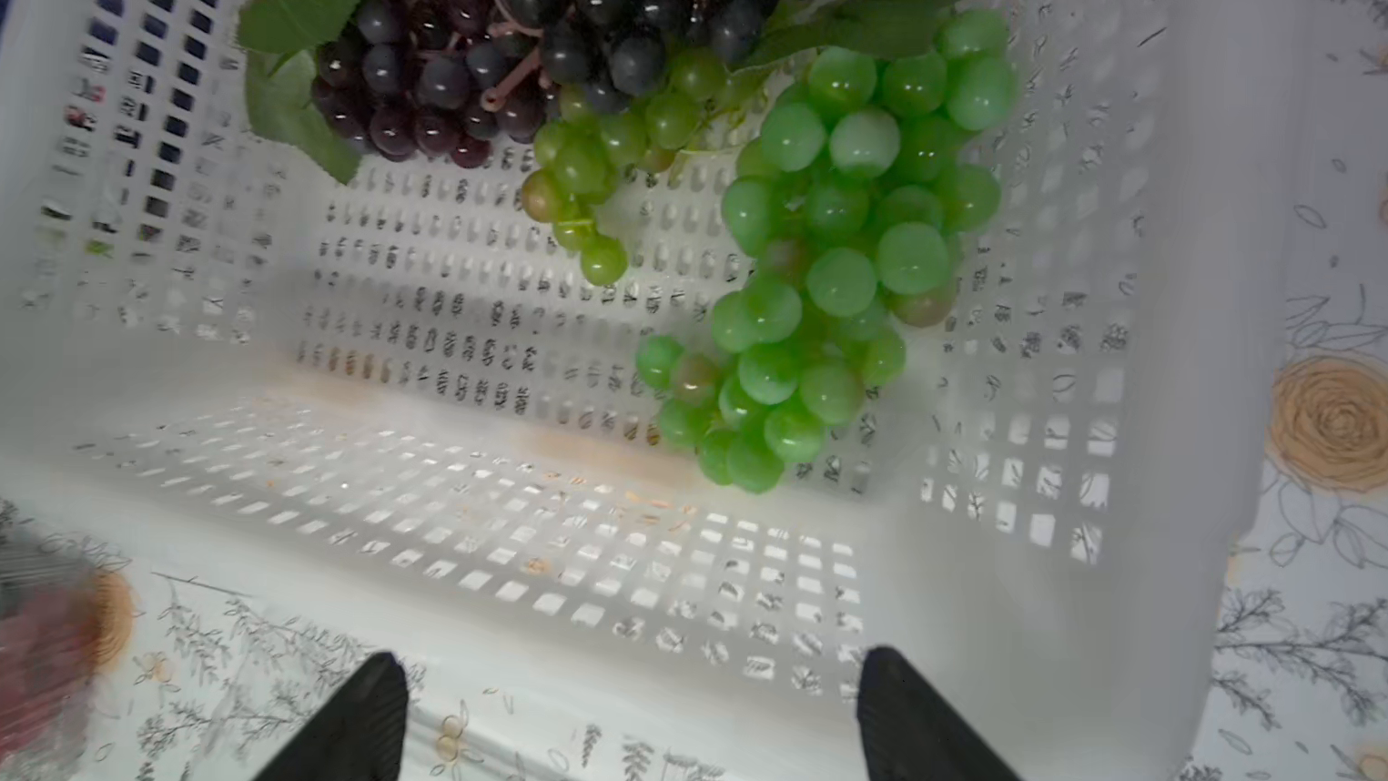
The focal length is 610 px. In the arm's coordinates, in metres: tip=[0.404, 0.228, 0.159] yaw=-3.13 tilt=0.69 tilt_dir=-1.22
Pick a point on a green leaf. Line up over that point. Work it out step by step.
Green leaf: pixel (285, 116)
Going straight down, the gripper lands at: (679, 613)
Offset right in the image ≈ -0.179 m
Offset up in the image ≈ 0.164 m
Image right, in the arm's axes = (cos(yaw), sin(yaw)) = (cos(-3.13), sin(-3.13)) = (-1.000, -0.012)
Image up, in the arm's axes = (-sin(yaw), cos(yaw)) = (0.012, -1.000)
Move = offset right × image right + offset up × image up = -0.179 × (-1.000, -0.012) + 0.164 × (0.012, -1.000) = (0.181, -0.162) m
New position = tip + move = (0.404, 0.228) + (0.181, -0.162) = (0.585, 0.066) m
Distance to move = √(0.181² + (-0.162)²) = 0.243 m
Lined up already (within 0.02 m)? 0.243 ≥ 0.02, so no
